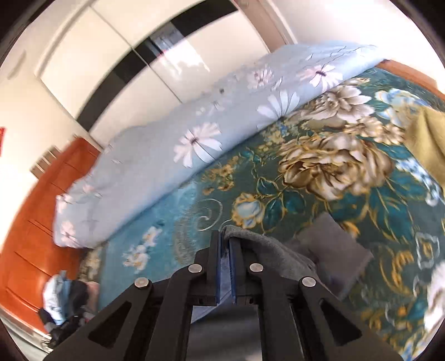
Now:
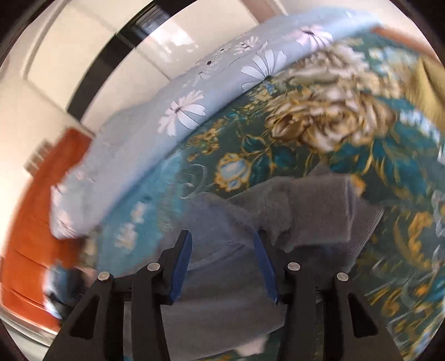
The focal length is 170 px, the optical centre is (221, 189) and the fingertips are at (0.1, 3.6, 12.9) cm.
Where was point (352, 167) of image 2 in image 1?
[351, 215]
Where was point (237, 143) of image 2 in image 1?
[252, 184]
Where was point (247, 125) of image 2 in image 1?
[261, 167]
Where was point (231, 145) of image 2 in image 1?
[247, 185]
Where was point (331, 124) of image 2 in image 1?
[336, 173]
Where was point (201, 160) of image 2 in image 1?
[217, 195]
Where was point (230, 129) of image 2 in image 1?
[245, 169]
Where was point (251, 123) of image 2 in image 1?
[265, 165]
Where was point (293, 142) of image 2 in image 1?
[303, 189]
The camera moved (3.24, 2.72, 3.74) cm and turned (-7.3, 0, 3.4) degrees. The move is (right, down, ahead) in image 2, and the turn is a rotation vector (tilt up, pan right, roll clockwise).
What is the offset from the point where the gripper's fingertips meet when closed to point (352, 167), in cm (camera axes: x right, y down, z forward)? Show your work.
Match in image 1: (351, 215)
Lens distortion: too large to triangulate
Estimated depth ≈ 15.4 cm
Right of the camera ≈ 15.5 cm
Down from the camera ≈ -2.5 cm
Offset = (right, down, depth) − fingertips = (15.5, -2.5, 15.4) − (0.1, 3.6, 12.9) = (15.4, -6.1, 2.5) cm
If I closed now, would that point be between the fingertips? no
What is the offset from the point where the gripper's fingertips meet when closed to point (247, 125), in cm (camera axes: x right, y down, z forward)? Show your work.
Match in image 1: (261, 167)
Lens distortion: too large to triangulate
Estimated depth ≈ 31.2 cm
Right of the camera ≈ 5.2 cm
Down from the camera ≈ -12.5 cm
Offset = (right, down, depth) − fingertips = (5.2, -12.5, 31.2) − (0.1, 3.6, 12.9) = (5.1, -16.1, 18.3) cm
If I closed now, would that point be between the fingertips? no
